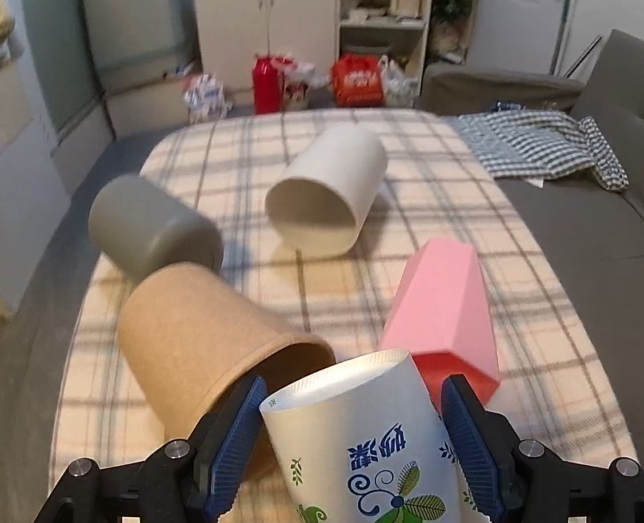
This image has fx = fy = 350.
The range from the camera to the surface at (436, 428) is 91 millimeters.
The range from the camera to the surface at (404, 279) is 200 millimeters.
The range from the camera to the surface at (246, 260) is 267 millimeters.
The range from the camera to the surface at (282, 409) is 89 millimeters.
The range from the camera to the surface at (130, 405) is 186 millimeters.
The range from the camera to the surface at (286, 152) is 375 millimeters.
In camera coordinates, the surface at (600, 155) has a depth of 707 millimeters.
